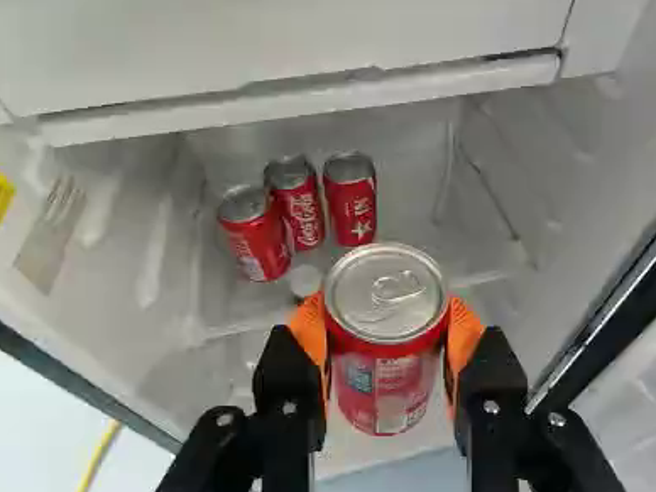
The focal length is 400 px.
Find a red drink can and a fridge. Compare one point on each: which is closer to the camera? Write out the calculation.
Red drink can: at (384, 293), depth ~ 14.1 cm
Fridge: at (611, 53), depth ~ 28.4 cm
Compare the depths: 14.1 < 28.4
Closer: red drink can
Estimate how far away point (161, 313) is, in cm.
37.9
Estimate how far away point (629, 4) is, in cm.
25.9
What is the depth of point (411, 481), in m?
0.675
